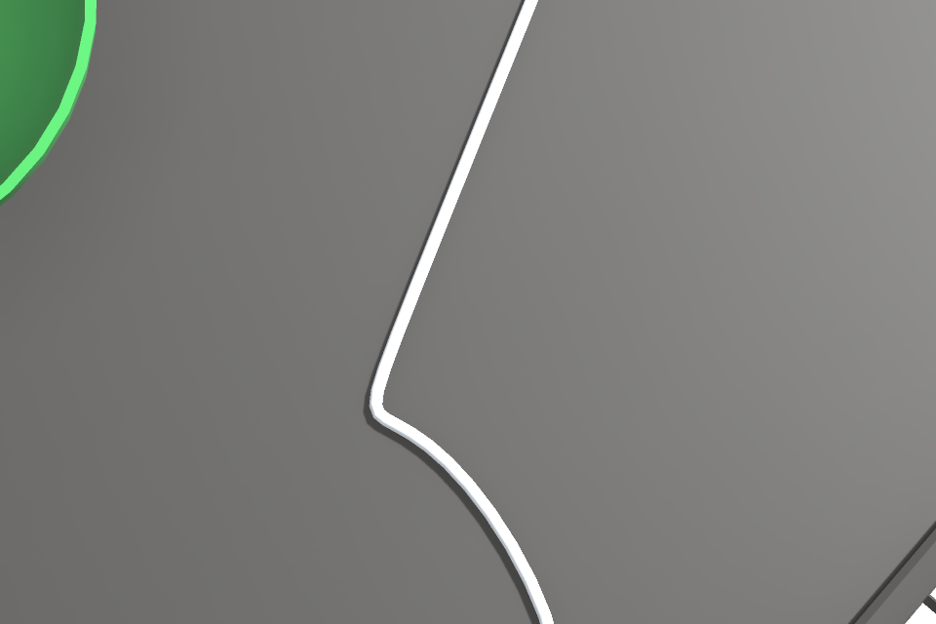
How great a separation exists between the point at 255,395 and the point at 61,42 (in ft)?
0.357

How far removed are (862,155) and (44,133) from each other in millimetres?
223

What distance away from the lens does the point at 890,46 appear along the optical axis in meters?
0.676

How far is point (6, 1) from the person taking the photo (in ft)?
2.205

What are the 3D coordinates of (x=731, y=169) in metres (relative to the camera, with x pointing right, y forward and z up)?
(0.073, 0.668, 0.039)

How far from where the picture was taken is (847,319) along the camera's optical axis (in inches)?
25.96

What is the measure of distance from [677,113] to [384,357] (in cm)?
10.6

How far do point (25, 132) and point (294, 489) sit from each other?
121mm

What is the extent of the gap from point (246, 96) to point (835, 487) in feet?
0.636

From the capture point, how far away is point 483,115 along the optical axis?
2.193 ft

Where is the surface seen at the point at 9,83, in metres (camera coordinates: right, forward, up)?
(-0.126, 0.667, 0.063)

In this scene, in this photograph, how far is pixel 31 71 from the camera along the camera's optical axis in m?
0.663

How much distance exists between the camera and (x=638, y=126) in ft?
2.202

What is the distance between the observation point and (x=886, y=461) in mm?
651

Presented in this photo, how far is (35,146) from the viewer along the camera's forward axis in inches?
24.60

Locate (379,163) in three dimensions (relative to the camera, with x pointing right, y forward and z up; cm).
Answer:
(-2.4, 66.9, 4.1)

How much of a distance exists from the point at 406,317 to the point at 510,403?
3.7 centimetres

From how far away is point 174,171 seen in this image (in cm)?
66.9
